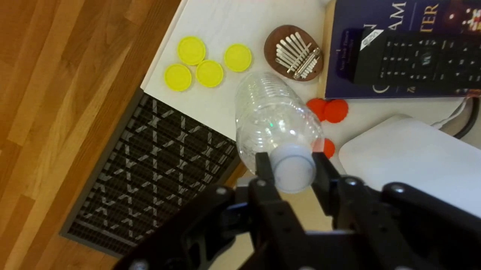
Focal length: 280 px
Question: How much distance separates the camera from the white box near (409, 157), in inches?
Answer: 10.9

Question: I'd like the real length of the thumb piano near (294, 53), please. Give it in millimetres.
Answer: 70

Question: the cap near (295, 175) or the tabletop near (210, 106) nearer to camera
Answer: cap

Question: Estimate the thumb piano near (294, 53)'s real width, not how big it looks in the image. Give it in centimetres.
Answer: 5.0

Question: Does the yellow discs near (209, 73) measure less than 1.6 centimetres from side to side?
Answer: no

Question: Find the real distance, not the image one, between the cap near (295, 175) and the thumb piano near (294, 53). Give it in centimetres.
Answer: 18.3

